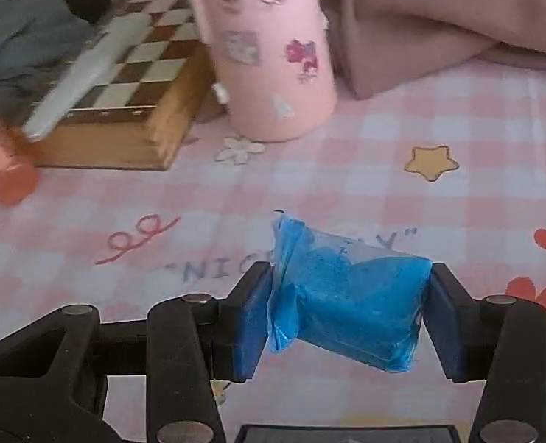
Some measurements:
Depth-wise, of the pink stickered cylinder located at 261,30 and the chessboard box located at 129,82, the nearer is the pink stickered cylinder.
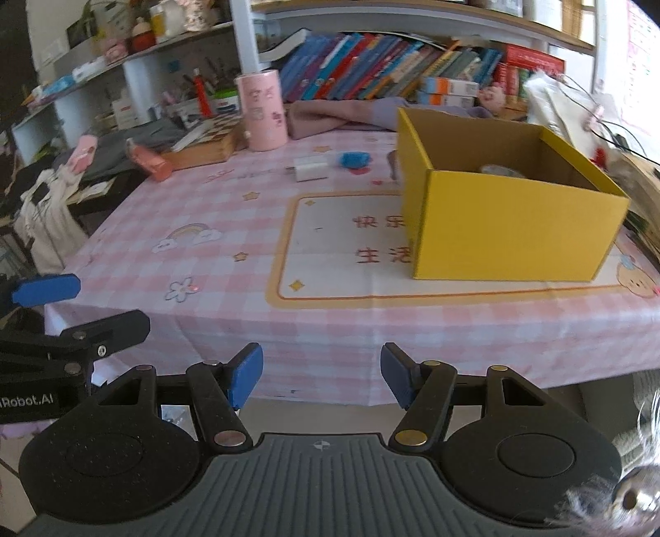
Depth-wise, of the white charger plug located at 309,167 and the pink cylinder located at 264,110, the nearer is the white charger plug.
